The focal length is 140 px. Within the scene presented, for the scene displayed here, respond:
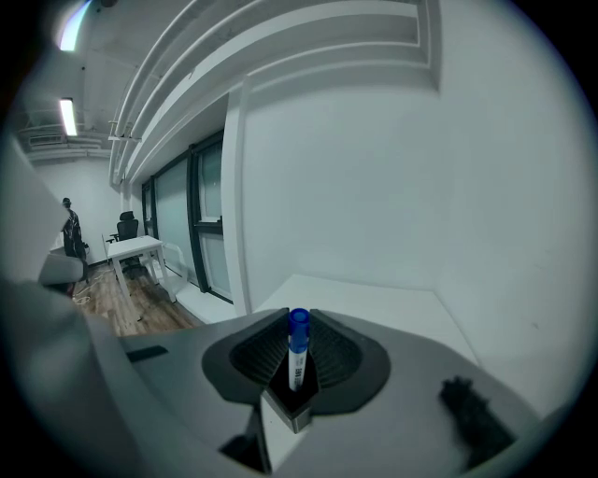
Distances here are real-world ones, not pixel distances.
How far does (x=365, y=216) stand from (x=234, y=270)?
0.737m

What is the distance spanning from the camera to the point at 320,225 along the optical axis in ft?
1.864

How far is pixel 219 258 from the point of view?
52.73 inches

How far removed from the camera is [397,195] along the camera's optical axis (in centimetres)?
43.6

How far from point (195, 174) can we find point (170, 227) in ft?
3.738

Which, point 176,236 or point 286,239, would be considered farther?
point 176,236

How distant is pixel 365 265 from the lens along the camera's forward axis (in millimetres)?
530

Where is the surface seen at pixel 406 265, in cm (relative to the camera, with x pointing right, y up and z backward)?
(41.2, -10.3, -46.8)

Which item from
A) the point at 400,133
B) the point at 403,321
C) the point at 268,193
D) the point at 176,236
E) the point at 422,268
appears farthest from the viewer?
the point at 176,236

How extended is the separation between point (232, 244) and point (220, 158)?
3.090 ft

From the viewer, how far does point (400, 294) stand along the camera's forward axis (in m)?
0.450

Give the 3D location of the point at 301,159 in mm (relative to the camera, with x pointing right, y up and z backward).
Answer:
(2, 334, -541)

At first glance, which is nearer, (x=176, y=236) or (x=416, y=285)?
(x=416, y=285)

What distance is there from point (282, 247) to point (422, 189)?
62.3cm

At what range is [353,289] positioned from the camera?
19.97 inches

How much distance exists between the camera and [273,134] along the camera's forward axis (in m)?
0.563

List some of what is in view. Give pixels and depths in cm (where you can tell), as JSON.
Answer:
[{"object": "person", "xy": [70, 228]}, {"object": "blue cap", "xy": [297, 325], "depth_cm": 9.9}, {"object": "pen holder", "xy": [295, 407]}]

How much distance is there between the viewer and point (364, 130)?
425 mm
